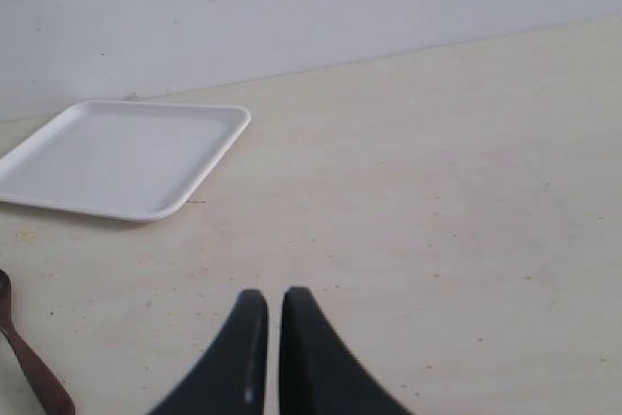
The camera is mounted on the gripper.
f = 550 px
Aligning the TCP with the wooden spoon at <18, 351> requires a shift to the left.
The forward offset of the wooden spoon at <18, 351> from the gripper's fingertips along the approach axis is 21.9 cm.
